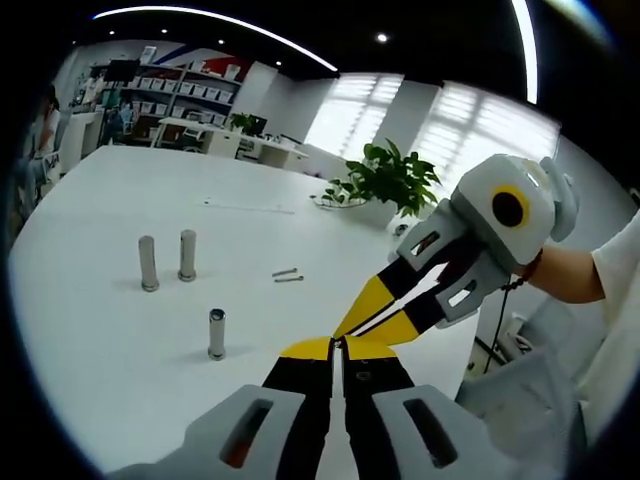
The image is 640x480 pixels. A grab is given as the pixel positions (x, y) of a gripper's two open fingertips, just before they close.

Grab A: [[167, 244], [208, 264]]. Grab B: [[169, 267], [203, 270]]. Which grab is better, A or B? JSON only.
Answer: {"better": "A", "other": "misses"}

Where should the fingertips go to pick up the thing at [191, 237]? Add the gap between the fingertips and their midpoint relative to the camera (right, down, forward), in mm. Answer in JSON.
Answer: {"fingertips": [[171, 253], [202, 255]], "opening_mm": 43, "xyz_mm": [-180, 14, 215]}

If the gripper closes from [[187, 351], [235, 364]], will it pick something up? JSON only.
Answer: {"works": false, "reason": "misses"}

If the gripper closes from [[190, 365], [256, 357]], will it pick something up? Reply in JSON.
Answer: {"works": false, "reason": "misses"}

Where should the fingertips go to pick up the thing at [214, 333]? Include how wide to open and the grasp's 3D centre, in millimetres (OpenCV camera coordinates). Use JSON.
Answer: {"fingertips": [[194, 329], [239, 339]], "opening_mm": 42, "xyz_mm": [-103, 80, 153]}

